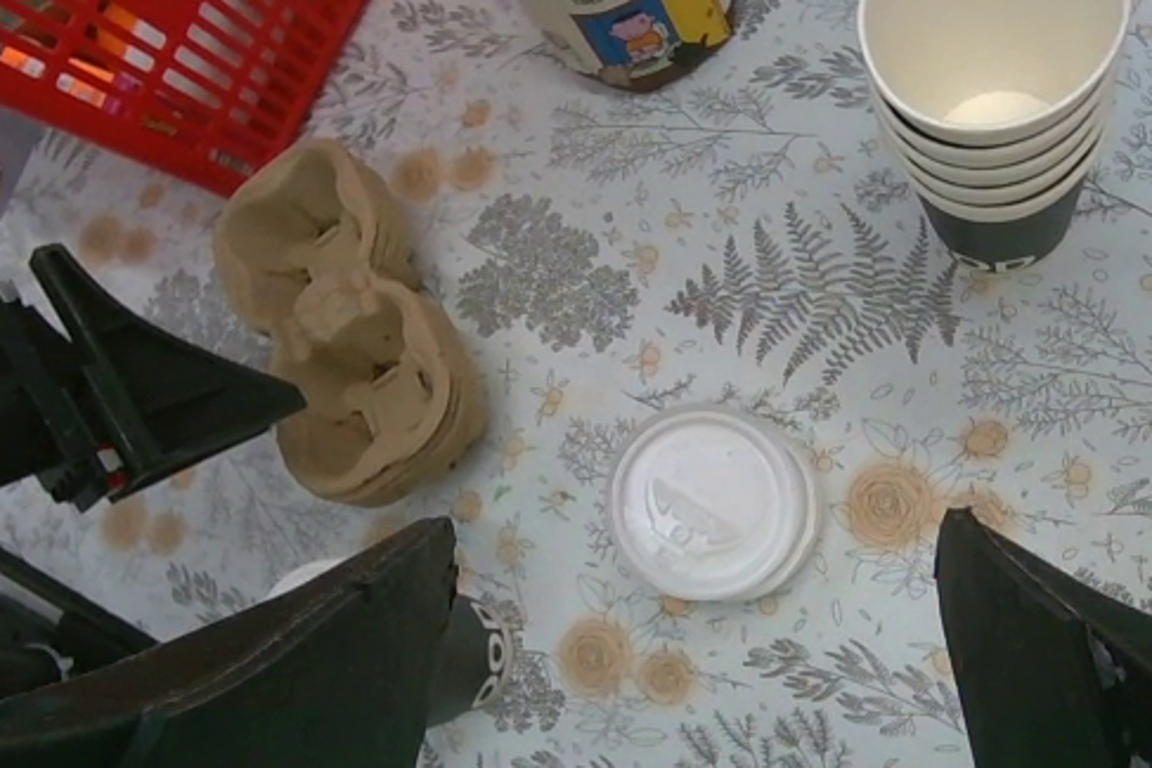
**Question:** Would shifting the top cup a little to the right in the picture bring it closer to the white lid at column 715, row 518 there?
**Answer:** no

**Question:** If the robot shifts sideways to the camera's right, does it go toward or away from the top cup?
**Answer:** toward

